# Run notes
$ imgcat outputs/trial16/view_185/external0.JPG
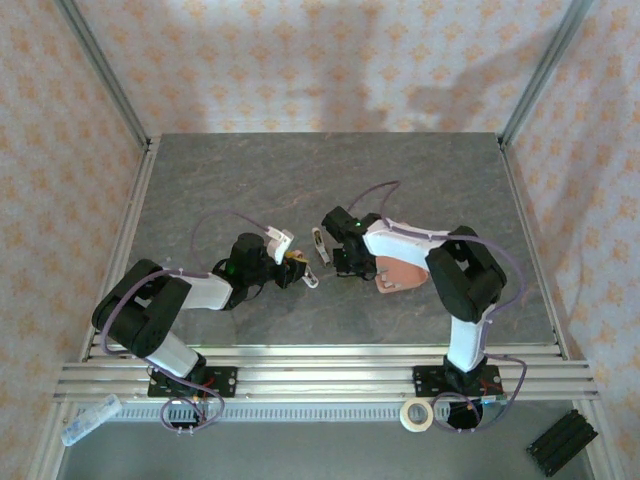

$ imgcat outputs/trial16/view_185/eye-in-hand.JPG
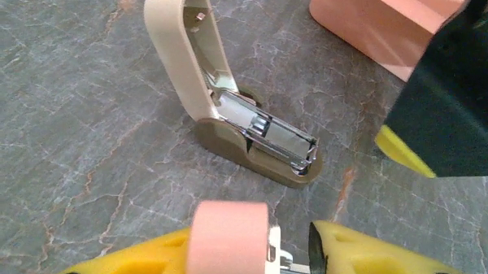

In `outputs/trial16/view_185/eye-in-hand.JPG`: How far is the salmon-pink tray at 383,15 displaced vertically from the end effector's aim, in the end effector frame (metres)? up: 0.045
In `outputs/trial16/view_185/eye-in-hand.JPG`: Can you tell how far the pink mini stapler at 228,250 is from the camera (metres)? 0.062
